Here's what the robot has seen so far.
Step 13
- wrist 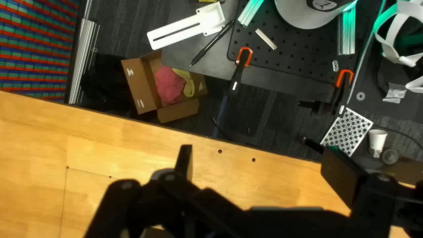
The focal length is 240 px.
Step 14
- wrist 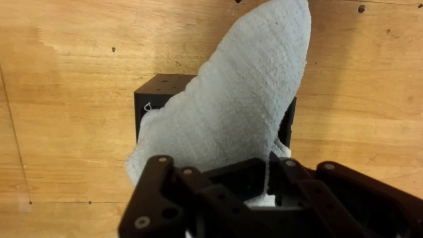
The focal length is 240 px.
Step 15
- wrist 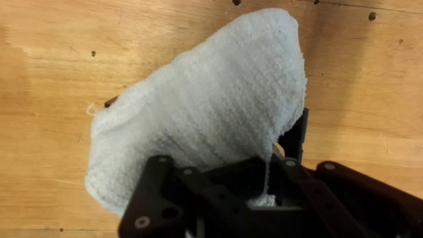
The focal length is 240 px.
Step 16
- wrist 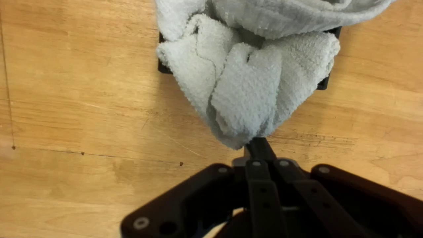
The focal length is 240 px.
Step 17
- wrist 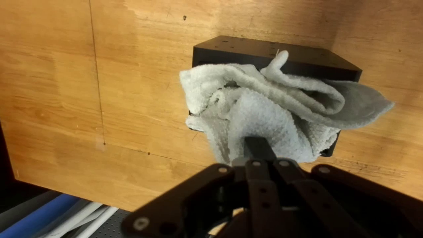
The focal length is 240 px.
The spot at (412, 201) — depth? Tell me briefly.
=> Roughly 9.8 cm.
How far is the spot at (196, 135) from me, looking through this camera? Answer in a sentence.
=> I'd say 39.0 cm.
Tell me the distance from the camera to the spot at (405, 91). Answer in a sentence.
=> I'd say 30.1 cm.
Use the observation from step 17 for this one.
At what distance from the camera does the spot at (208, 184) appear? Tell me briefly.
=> Depth: 10.8 cm.
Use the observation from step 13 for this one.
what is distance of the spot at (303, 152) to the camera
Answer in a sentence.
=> I'd estimate 148.7 cm.
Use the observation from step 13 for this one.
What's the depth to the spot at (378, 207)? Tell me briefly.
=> 8.8 cm.
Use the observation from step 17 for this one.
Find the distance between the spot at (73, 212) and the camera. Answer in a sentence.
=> It's about 91.9 cm away.
